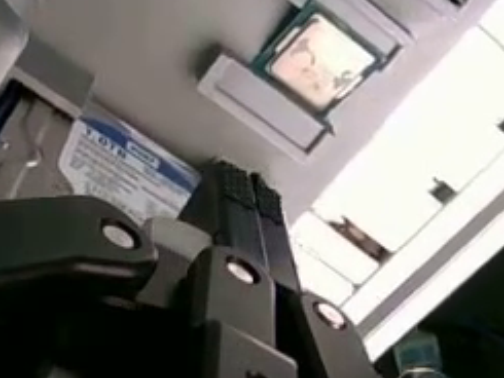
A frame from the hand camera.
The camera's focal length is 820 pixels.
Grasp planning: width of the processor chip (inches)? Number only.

1.3

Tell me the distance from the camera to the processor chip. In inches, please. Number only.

12.4

